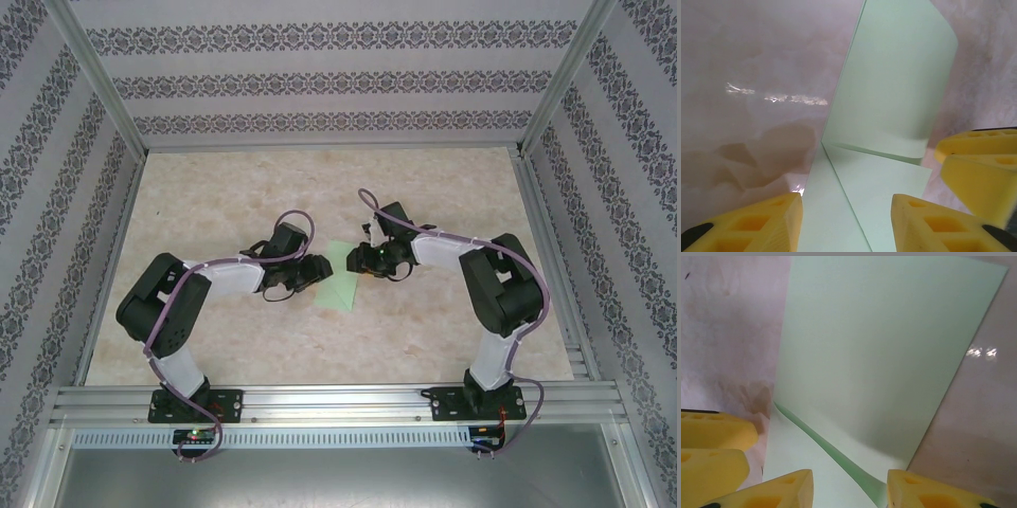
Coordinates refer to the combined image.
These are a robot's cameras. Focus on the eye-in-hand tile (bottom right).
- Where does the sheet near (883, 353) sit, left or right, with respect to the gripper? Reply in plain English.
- Aligning the TCP with the sheet near (883, 353) requires a shift to the right.
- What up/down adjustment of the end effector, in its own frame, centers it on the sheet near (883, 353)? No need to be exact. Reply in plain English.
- Seen from the wrist camera, the sheet near (883, 353) sits off the gripper axis vertically, at 5cm up.
